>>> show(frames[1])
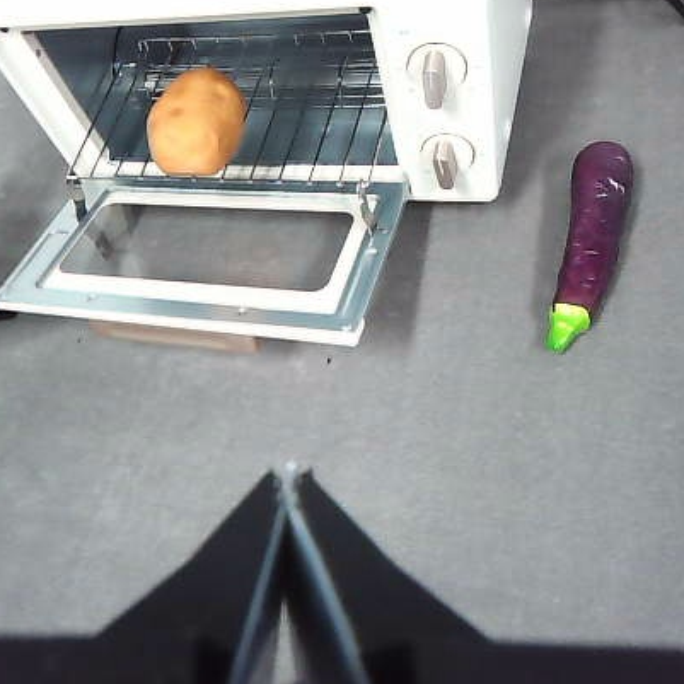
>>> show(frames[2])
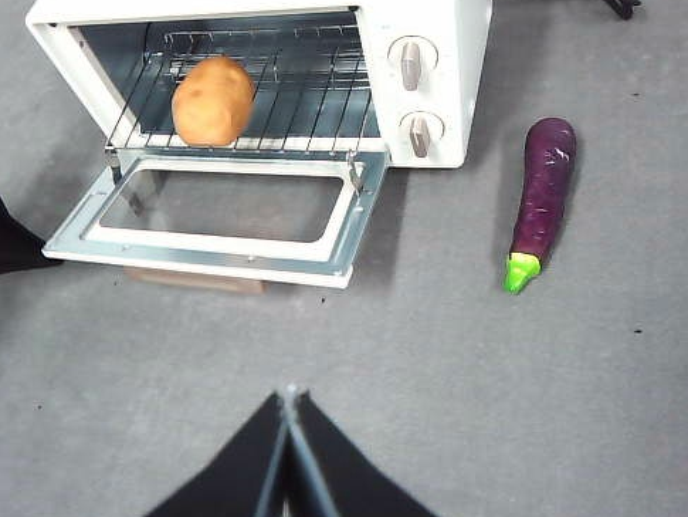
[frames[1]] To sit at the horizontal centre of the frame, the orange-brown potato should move right.
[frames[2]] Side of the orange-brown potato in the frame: left.
